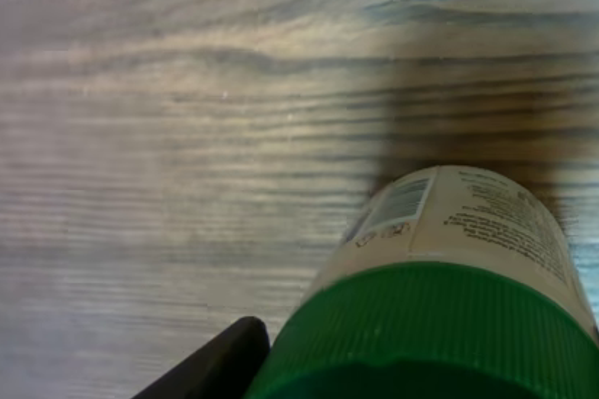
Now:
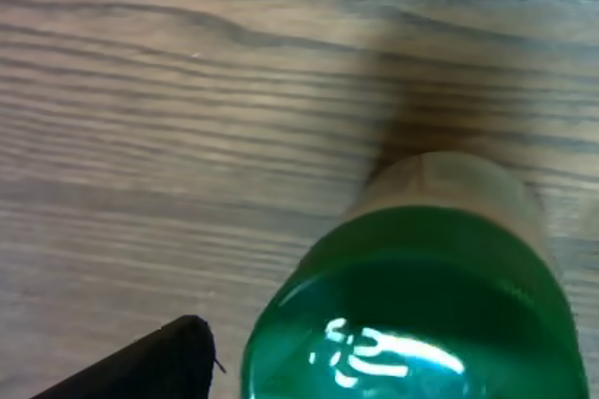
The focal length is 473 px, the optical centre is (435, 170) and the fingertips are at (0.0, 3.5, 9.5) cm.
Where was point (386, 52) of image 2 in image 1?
[423, 58]
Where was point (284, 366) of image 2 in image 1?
out of view
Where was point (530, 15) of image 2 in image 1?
out of view
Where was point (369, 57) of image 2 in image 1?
[405, 66]
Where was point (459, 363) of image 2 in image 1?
out of view
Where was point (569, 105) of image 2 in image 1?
out of view
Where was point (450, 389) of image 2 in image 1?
out of view
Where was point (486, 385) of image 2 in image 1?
out of view
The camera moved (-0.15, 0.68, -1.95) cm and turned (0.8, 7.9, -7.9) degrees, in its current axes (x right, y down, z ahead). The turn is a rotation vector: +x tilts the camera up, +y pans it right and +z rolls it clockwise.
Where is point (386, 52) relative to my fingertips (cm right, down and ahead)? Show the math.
In image 1: (423, 58)
Lens distortion: small
Without the rotation = (423, 58) rotated by (-0.8, -7.9, 7.9) degrees = (373, 59)
Shift in x = 373 - 386 = -13 px
Pixels from centre = 373 - 435 = -62 px
Depth = (focal length × move right - pixels from centre × move ahead) / shift = (473 × (-0.15) - (-62) × (-1.95)) / (-13) = (-70.95 - 120.9) / (-13) = -191.85 / (-13) = 14.8 cm
Right of the camera = (x - centre x) × depth / focal length = (386 - 435) × 14.8 / 473 = -1.5 cm
Down from the camera = (y - centre y) × depth / focal length = (52 - 170) × 14.8 / 473 = -3.7 cm
Offset = (right, down, depth) - fingertips = (-1.5, -3.7, 14.8) - (0.0, 3.5, 9.5) = (-1.5, -7.2, 5.3) cm
Would closing now pinch that exact spot? no
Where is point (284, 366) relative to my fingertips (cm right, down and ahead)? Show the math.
In image 1: out of view, so can't triangulate
Depth ≈ 8.0 cm
Right of the camera = (x - centre x) × depth / focal length = (284 - 435) × 8.0 / 473 = -2.6 cm
Down from the camera = (y - centre y) × depth / focal length = (366 - 170) × 8.0 / 473 = 3.3 cm
Offset = (right, down, depth) - fingertips = (-2.6, 3.3, 8.0) - (0.0, 3.5, 9.5) = (-2.6, -0.2, -1.5) cm
Would closing now pinch that exact spot? maybe
